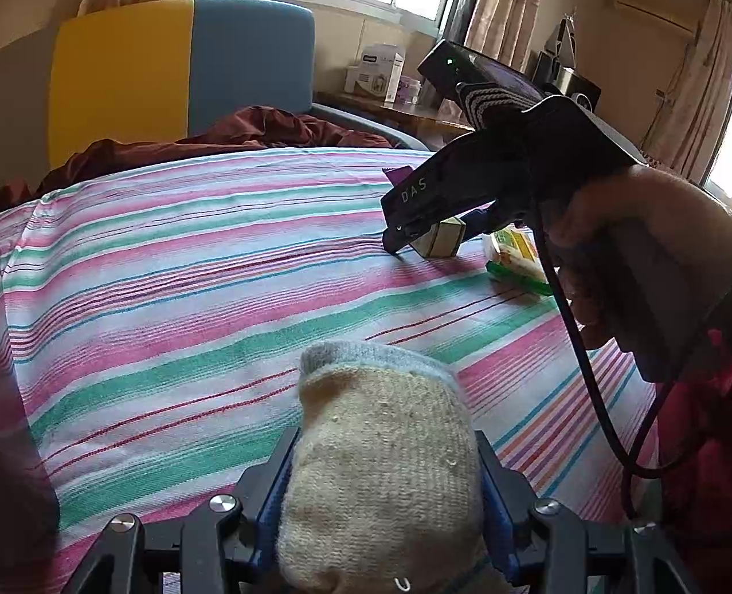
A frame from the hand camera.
depth from camera for the surface at [559, 81]
I need it in metres. No need to be exact. -> 1.86 m
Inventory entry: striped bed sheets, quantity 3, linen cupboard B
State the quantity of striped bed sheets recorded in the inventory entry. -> The inventory entry records 3 striped bed sheets.
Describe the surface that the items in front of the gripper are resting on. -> They are resting on a cloth with pink, green, white and blue stripes.
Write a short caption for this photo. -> A person uses a black hand-held gripper to reach for a small box on a covered surface.
From this vantage point, how far off is the beige sock at [379, 476]? I need it in metres. No need to be exact. -> 0.08 m
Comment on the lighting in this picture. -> The room is lit by daylight from the windows, which look bright and washed out compared with the dimmer interior.
How far does the camera sit from the surface at [348, 74]? I need it in metres. No need to be exact. -> 1.21 m
Give me the depth of the surface at [512, 491]. I need it in metres. No need to be exact. -> 0.07 m
